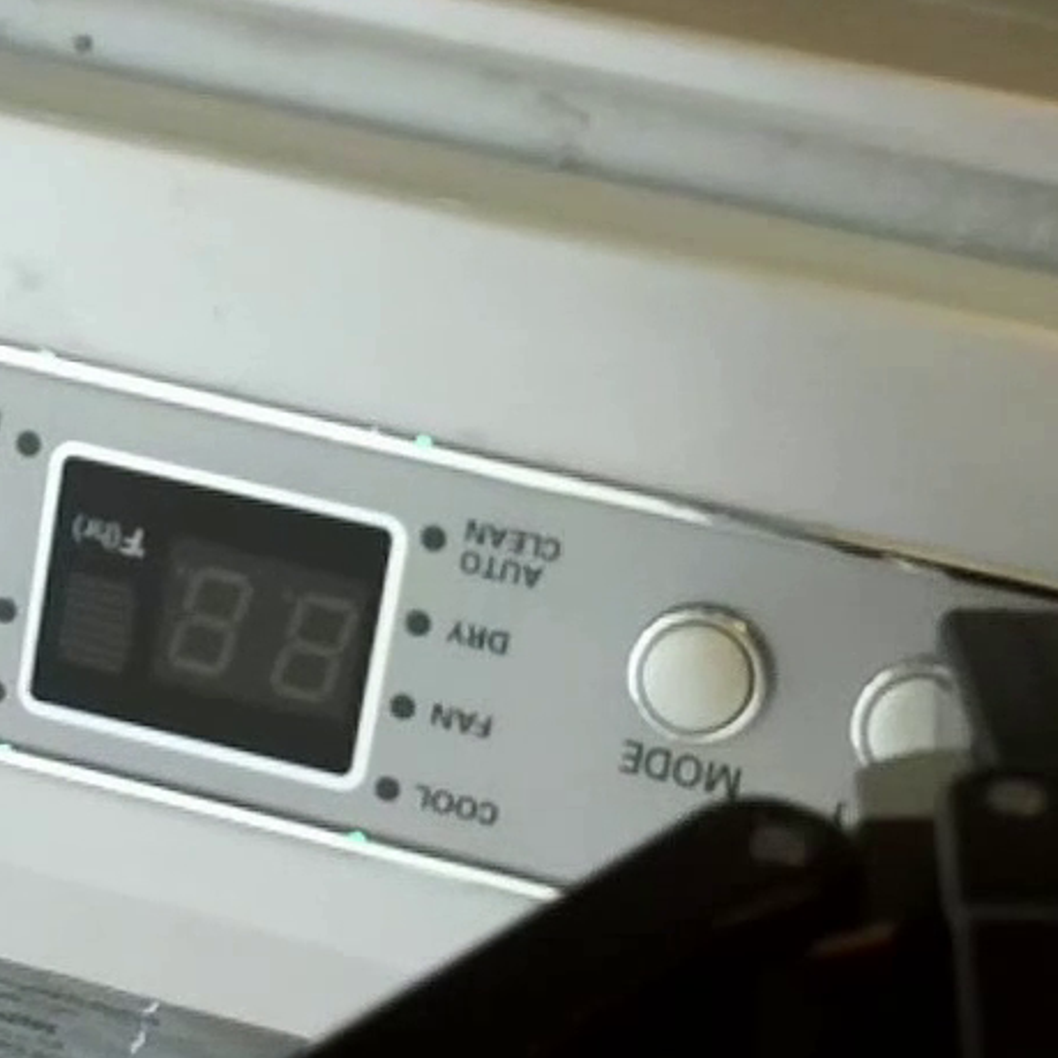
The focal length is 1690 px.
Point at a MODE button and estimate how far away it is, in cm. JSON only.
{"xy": [694, 671], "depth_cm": 18.9}
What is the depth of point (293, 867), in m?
0.199
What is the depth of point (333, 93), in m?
0.201
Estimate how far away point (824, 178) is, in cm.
19.4
